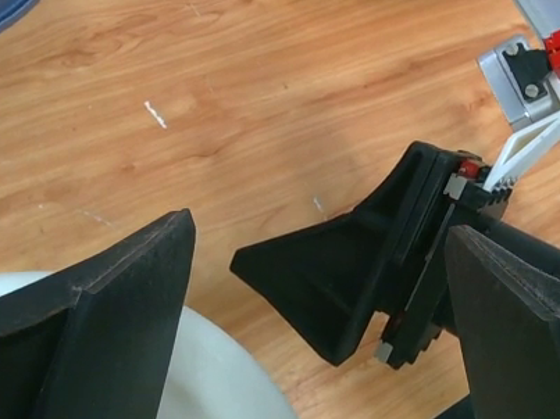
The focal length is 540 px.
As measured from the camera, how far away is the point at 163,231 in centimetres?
13.2

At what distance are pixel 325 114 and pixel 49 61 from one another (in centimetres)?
21.8

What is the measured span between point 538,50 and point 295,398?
0.905 feet

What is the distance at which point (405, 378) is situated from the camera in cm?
39.9

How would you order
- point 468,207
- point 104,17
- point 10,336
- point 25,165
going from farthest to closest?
point 104,17 → point 25,165 → point 468,207 → point 10,336

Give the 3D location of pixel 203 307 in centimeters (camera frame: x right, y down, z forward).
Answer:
(-5.2, 6.7, 38.8)

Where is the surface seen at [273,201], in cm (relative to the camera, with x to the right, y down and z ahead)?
(-0.5, -0.6, 41.8)

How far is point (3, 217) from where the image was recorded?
381 mm

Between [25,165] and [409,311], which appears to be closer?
[409,311]

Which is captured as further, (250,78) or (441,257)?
(250,78)

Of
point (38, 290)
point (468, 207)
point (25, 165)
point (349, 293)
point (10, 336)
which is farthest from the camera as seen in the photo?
point (25, 165)

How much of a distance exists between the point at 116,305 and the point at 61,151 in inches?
13.00

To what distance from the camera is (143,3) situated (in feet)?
1.458

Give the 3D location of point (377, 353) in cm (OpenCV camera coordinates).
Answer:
(4.2, 6.2, 23.8)

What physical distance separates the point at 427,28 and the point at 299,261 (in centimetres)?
33.4

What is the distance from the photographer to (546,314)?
0.275 ft

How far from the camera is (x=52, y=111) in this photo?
16.01 inches

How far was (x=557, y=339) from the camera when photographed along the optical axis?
0.255 feet

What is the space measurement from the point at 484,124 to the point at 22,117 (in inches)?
14.86

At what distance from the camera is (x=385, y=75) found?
46.9cm

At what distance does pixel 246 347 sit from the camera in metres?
0.386

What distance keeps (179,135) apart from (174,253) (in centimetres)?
29.4

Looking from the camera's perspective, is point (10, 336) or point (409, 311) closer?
point (10, 336)
